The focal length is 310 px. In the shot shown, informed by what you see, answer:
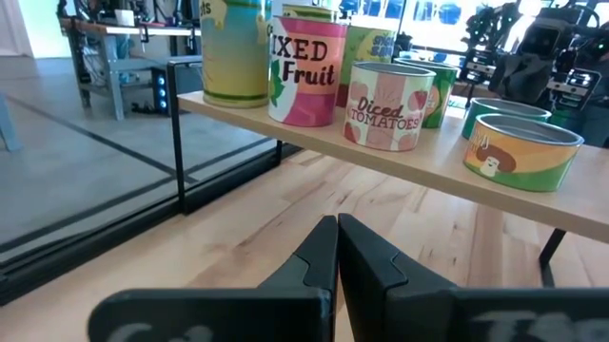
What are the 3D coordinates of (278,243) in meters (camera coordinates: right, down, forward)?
(-0.033, 0.079, 0.349)

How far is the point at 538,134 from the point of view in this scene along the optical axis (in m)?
0.23

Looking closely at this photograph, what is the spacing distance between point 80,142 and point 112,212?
1257 millimetres

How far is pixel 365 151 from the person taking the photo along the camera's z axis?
0.768 feet

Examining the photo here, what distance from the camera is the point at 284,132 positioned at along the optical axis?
263 mm

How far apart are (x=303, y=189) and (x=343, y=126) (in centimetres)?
20.6

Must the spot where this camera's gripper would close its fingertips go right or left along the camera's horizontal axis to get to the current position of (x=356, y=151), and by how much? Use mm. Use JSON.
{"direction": "right", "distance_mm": 27}

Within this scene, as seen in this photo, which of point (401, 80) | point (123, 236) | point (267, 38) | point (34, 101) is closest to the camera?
point (401, 80)

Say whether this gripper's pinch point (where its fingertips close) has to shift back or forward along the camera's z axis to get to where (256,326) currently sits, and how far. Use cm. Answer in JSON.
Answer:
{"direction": "back", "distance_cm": 7.3}

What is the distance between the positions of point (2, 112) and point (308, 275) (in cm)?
320.2

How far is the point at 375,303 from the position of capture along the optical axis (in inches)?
2.57

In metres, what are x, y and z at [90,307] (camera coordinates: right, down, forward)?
(-0.179, 0.110, 0.251)

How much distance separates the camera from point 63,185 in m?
1.98

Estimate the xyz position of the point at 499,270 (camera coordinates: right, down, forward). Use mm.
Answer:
(217, 109, 346)

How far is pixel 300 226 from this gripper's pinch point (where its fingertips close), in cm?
27.7

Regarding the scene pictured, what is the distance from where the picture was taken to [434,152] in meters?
0.25

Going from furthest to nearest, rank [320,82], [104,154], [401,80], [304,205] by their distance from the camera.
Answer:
[104,154]
[304,205]
[320,82]
[401,80]

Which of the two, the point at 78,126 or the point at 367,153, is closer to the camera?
the point at 367,153

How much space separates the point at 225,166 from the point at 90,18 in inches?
142.60

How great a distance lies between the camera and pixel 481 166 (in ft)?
0.70

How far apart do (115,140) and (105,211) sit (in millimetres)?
1210

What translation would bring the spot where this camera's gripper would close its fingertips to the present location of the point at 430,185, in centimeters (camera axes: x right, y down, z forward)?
(7.5, -1.1, 10.4)

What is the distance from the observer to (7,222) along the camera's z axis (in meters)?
1.61

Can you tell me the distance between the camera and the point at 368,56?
1.047 ft

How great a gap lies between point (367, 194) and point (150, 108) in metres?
3.72

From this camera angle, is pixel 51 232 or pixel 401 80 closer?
pixel 401 80
